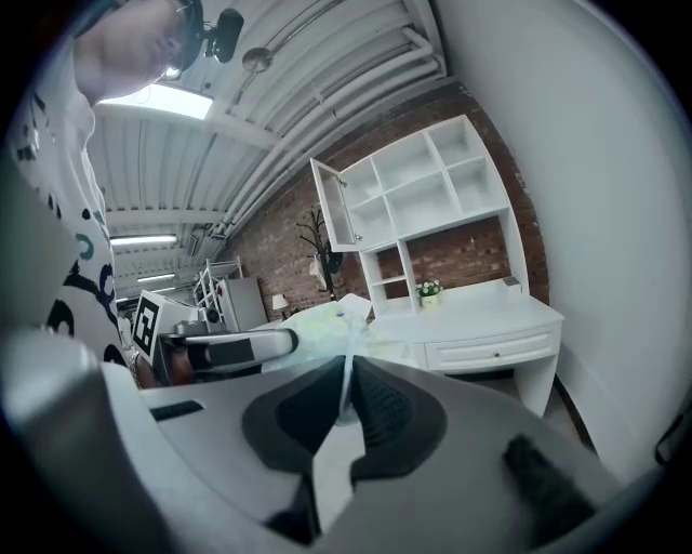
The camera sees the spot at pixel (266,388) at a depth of 5.9cm.
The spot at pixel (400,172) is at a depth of 114.0cm.
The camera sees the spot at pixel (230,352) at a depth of 11.1cm.
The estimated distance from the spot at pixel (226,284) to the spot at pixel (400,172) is 258.2cm.
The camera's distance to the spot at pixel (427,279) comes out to 123.2cm.
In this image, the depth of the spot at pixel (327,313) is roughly 14.9cm.
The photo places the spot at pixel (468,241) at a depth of 102.8cm.
